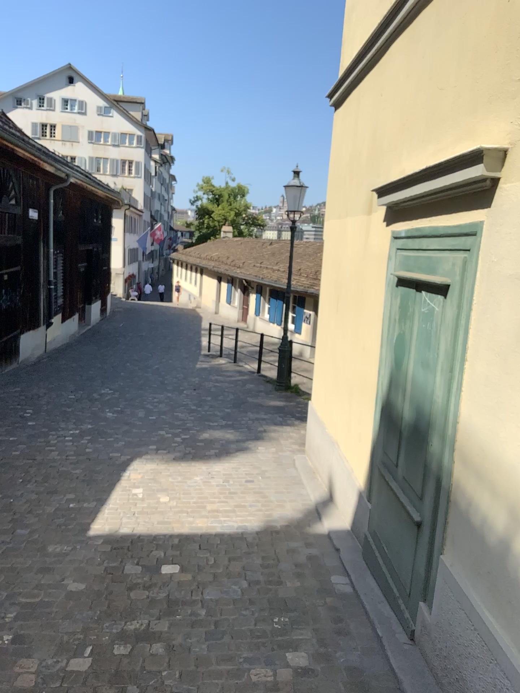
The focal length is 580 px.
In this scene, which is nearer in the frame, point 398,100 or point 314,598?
point 314,598

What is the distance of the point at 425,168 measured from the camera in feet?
8.91

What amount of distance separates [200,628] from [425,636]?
101 centimetres

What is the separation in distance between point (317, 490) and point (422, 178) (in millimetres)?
2876

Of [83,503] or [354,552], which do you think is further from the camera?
[83,503]

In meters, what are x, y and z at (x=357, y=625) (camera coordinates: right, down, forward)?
(0.46, 1.35, 2.79)

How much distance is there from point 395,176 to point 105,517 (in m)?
2.99

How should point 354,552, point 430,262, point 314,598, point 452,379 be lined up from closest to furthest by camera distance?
point 452,379 → point 430,262 → point 314,598 → point 354,552

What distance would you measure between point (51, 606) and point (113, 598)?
30cm

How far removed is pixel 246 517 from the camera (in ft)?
14.0

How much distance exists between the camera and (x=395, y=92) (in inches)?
139

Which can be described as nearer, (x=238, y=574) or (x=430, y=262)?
(x=430, y=262)

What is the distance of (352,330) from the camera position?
4.36 meters

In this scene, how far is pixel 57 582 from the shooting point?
316 cm

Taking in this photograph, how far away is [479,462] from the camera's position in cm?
209

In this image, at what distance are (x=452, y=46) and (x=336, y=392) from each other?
8.92ft

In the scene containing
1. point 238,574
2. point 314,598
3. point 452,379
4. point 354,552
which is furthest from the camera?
point 354,552

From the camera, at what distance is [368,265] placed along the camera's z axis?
3.97 meters

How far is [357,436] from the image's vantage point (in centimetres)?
403

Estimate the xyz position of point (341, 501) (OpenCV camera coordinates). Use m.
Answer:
(0.58, 1.14, 4.24)

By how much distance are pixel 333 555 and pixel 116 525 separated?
1.50m

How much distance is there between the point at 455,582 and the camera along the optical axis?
7.27 ft

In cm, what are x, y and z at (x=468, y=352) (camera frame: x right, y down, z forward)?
(79, 3, 221)
